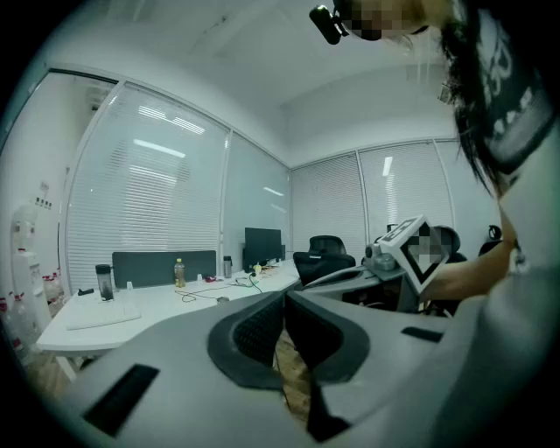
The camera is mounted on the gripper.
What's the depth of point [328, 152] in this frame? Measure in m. 2.01 m or so.
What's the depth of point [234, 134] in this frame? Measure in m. 1.41 m or so.
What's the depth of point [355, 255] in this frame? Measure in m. 1.67 m or so.
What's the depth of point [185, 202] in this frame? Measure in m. 0.97 m or so.
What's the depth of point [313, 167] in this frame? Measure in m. 2.15 m or so.
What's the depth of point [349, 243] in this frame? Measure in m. 1.74 m or so.
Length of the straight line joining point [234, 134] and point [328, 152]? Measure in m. approx 1.52 m
